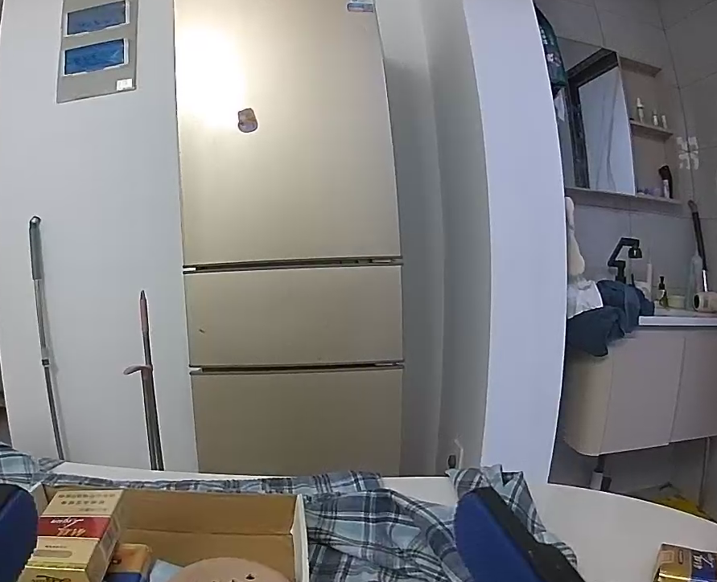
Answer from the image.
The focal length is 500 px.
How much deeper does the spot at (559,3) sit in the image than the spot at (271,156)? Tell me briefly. 56.5 cm farther.
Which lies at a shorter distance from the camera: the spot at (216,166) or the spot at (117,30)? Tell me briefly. The spot at (216,166).
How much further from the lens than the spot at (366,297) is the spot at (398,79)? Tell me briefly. 50.8 cm more distance.
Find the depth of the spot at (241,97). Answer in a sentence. I'd estimate 112.2 cm.
